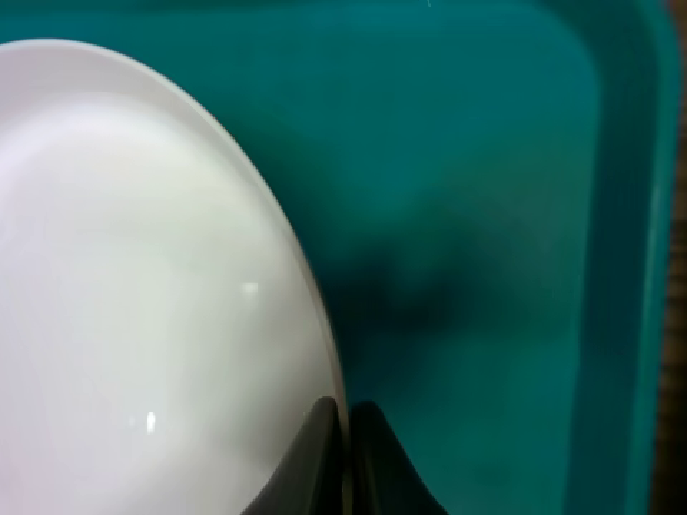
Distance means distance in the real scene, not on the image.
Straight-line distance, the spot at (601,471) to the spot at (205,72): 17.9 cm.
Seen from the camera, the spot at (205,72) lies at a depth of 16.7 cm.
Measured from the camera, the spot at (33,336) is 12.8 cm away.
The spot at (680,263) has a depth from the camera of 12.7 cm.
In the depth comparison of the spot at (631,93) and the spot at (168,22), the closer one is the spot at (631,93).
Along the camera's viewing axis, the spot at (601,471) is 12.5 cm out.
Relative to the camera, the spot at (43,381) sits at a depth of 12.8 cm.
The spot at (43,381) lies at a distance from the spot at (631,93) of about 18.1 cm.
